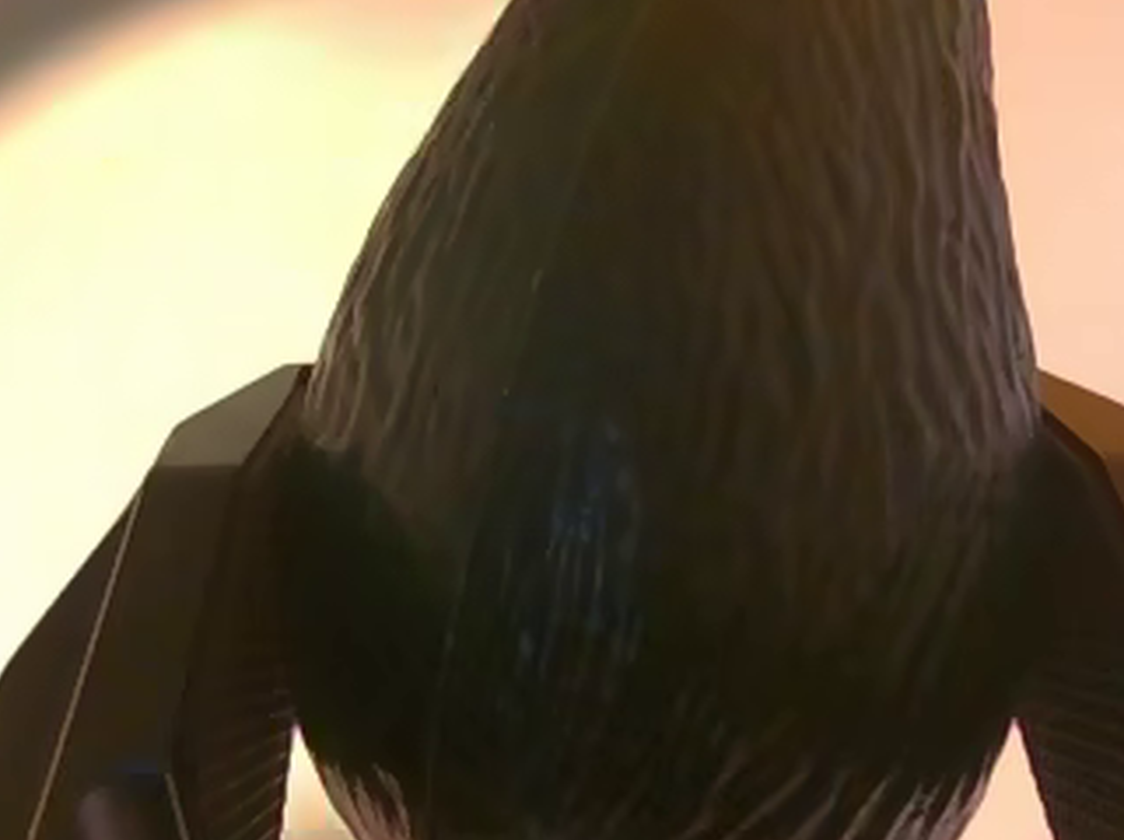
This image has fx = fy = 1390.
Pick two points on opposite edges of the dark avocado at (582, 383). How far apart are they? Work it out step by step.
Real size ≈ 5.8 cm
Edges: (318, 369), (1041, 408)
Size in the image = √((1041 - 318)² + (408 - 369)²) = 724 px
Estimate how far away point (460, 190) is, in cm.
10.2
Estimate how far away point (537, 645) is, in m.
0.098
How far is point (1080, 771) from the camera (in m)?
0.108
